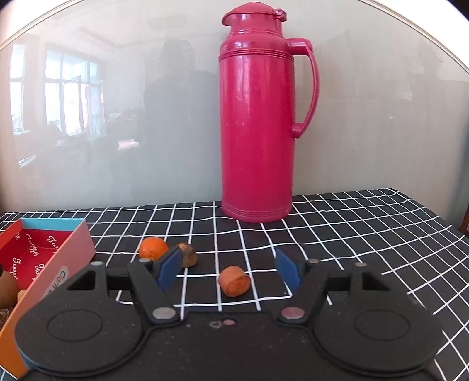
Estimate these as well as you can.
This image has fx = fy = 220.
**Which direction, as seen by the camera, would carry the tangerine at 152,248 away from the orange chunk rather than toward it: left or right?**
left

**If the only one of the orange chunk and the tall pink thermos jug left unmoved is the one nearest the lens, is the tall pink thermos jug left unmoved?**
no

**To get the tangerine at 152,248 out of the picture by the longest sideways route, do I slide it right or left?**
right

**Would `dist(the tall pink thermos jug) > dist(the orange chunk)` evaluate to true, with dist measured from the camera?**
yes

